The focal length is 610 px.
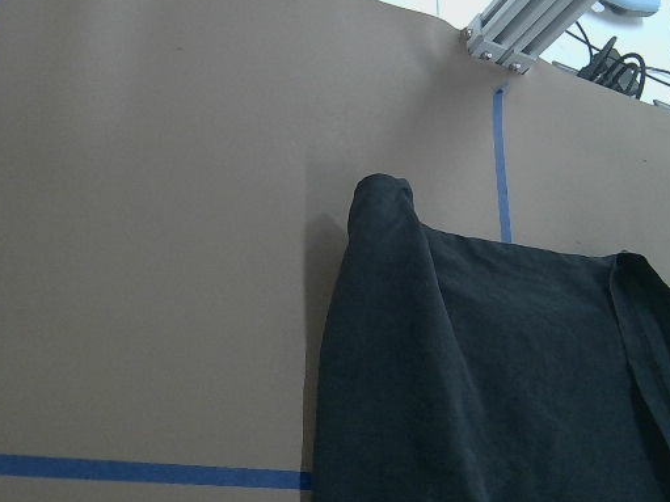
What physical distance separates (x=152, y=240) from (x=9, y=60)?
0.475 feet

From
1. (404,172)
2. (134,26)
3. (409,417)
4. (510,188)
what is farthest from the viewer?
(510,188)

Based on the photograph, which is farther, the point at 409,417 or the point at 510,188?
the point at 510,188

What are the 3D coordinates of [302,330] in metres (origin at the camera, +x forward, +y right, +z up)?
(0.400, -0.021, -0.052)

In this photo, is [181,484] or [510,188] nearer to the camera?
[181,484]

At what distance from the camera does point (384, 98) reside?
0.500 meters

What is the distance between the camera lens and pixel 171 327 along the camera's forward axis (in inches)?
14.48

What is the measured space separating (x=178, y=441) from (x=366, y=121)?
0.275 m

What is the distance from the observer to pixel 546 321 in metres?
0.475

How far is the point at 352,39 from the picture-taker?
0.511m

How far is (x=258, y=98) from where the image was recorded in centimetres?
45.2

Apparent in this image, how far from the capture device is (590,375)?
18.62 inches

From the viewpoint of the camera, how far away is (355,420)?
37.5cm

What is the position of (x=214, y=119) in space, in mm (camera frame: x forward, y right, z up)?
(431, -84, 92)

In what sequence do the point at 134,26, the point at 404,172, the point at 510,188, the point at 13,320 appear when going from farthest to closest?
the point at 510,188 > the point at 404,172 > the point at 134,26 > the point at 13,320

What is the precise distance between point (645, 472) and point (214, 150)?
0.400 m

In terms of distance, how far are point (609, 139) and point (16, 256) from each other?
52.9 cm

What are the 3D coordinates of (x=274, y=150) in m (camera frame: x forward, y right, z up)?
(0.441, -0.043, 0.073)

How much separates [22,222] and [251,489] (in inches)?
7.92

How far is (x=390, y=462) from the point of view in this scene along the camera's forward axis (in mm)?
372

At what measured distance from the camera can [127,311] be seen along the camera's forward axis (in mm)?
362

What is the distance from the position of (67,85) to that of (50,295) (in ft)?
0.460
